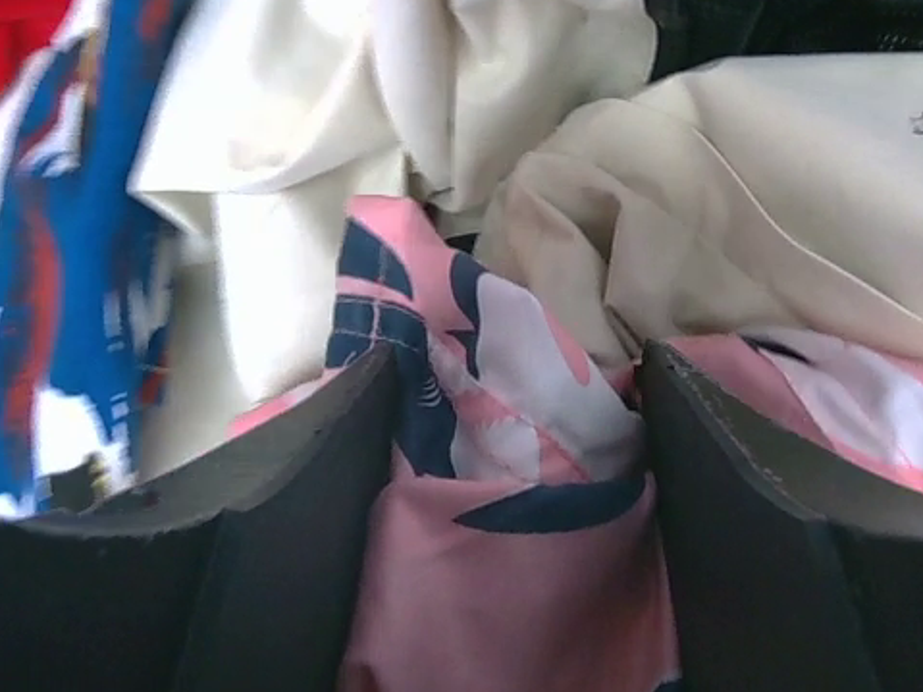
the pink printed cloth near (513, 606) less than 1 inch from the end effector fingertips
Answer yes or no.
No.

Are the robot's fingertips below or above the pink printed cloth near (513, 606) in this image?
Above.

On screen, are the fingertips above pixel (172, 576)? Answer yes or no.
Yes.

